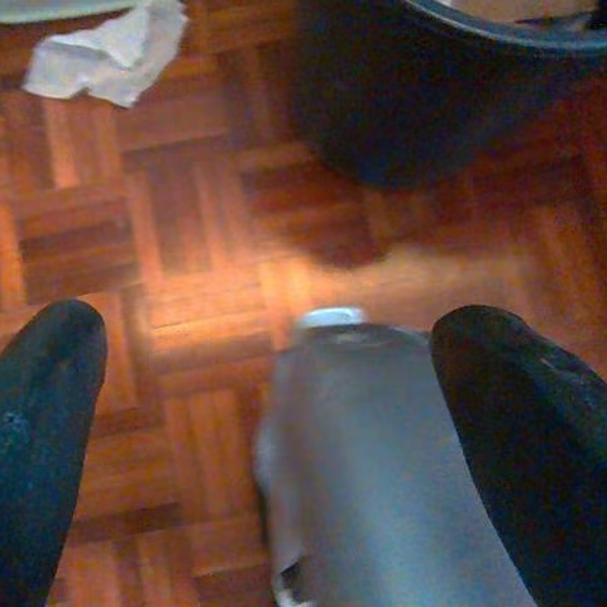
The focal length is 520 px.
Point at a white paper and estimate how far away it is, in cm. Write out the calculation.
Location: (116, 60)
Opposite edges: (32, 93), (181, 36)
Apparent span = sqrt((181 - 32)^2 + (93 - 36)^2) = 160 px
Actual span: about 19.6 cm
Distance from the camera = focal length * actual span / apparent span = 520 * 19.6 / 160 = 63.7 cm
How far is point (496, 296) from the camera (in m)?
0.604
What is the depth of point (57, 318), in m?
0.090
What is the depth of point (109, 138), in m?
0.637
